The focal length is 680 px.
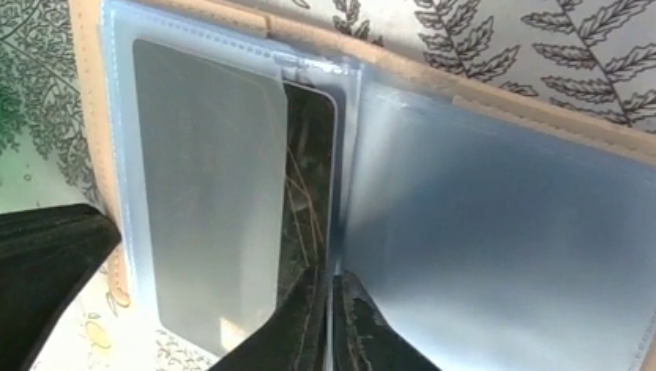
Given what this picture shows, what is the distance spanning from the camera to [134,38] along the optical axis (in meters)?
0.16

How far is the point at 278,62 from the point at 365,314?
5.7cm

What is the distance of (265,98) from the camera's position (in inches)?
5.76

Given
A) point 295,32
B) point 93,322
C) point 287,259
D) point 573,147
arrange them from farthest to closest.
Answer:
point 93,322 > point 287,259 > point 295,32 > point 573,147

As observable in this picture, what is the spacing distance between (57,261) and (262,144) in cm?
7.7

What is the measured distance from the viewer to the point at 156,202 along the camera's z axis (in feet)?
0.60

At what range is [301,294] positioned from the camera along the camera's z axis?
0.413ft

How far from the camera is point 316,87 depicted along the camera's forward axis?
13.8 cm

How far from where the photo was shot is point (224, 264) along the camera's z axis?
6.98 inches

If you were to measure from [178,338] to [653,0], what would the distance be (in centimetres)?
16.3

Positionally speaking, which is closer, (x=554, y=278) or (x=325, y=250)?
(x=554, y=278)

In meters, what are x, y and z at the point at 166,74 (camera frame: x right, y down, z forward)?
(-0.038, -0.026, 0.160)

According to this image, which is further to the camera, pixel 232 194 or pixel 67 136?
pixel 67 136

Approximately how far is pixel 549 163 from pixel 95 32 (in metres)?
0.12

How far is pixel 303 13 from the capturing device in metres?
0.14

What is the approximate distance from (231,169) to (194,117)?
15 mm

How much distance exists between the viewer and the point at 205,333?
0.20 metres

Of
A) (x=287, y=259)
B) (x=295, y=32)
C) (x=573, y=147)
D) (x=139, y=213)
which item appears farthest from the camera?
(x=139, y=213)

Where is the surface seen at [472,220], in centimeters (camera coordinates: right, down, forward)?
(2.8, 0.7, 13.1)

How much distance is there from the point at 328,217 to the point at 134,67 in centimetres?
6.1

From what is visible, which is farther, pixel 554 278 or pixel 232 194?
pixel 232 194

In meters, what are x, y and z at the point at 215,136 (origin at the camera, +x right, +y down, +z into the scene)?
(-0.026, -0.011, 0.160)

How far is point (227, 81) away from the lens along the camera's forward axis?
151 millimetres
